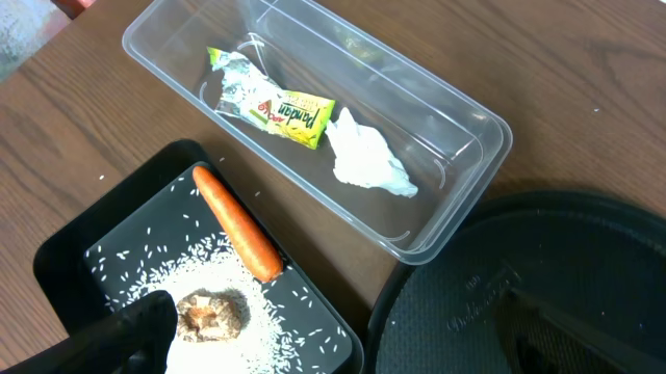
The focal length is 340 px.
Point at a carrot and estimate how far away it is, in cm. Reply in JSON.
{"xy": [238, 223], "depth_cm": 31.8}
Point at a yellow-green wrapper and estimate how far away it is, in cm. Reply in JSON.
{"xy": [286, 108], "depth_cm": 35.0}
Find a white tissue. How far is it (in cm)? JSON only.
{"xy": [369, 161], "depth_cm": 31.6}
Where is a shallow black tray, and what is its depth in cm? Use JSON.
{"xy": [62, 248], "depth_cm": 32.4}
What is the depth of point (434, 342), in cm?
29.8
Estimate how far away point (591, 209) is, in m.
0.314
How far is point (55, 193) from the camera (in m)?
0.366
